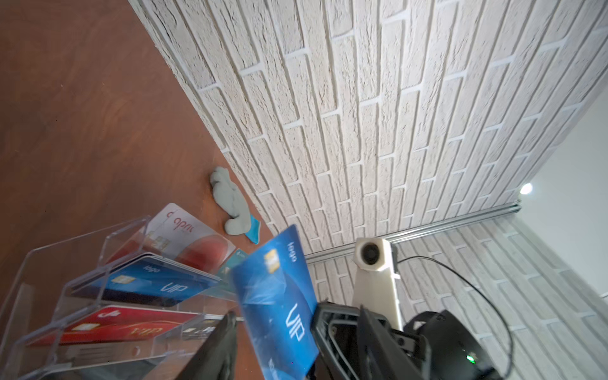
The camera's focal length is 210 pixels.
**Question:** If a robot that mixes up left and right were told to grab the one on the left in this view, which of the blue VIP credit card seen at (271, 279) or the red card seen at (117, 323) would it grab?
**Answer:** the blue VIP credit card

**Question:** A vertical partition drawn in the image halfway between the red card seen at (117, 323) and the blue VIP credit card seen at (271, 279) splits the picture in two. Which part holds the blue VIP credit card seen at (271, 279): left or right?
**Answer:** right

